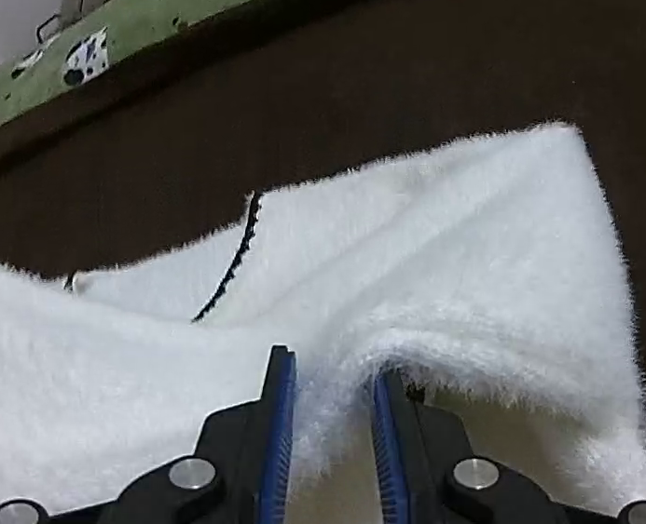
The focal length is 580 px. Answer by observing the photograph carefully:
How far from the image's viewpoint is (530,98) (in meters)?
0.361

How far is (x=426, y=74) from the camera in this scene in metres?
0.449

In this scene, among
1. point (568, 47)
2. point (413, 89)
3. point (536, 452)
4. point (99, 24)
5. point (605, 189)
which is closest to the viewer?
point (536, 452)

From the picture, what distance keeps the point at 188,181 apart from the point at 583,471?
42.5 centimetres

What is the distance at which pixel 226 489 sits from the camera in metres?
0.079

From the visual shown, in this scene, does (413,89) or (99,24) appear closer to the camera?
(413,89)

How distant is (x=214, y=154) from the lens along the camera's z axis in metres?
0.506

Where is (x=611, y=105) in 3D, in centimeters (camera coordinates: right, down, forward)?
(18.0, -9.5, 31.5)

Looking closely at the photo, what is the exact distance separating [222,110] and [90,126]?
0.964 feet

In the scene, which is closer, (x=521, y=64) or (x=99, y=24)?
(x=521, y=64)

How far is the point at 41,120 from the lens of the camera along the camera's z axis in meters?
0.752

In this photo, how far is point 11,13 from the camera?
6.582 ft

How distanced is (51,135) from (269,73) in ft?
1.242

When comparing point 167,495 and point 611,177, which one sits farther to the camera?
point 611,177

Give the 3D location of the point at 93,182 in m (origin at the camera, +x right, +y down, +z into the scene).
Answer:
(-0.251, -0.084, 0.590)

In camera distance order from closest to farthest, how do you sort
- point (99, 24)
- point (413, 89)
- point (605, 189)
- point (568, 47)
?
point (605, 189)
point (568, 47)
point (413, 89)
point (99, 24)

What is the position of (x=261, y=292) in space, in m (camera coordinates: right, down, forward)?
(-0.034, 0.017, 0.318)

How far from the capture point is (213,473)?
0.257ft

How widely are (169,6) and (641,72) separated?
1.967ft

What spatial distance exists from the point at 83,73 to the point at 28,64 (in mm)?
205

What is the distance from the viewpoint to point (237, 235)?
1.245ft

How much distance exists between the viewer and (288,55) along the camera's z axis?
2.029 feet

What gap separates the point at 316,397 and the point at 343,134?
0.339 m
